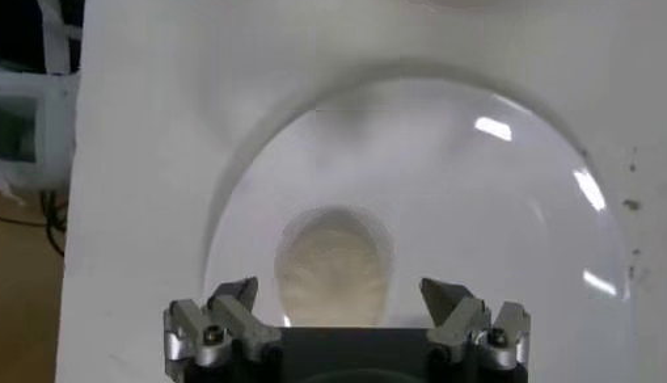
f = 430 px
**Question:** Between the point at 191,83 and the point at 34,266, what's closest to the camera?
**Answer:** the point at 191,83

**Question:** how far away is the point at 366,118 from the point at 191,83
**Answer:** 13.5 centimeters

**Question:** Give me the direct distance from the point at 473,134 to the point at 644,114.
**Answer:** 15.4 centimeters

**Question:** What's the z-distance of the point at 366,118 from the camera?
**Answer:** 31.7 centimeters

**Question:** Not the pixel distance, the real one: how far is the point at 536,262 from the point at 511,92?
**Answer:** 13.7 centimeters

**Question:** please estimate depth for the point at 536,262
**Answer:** 34.2 centimeters

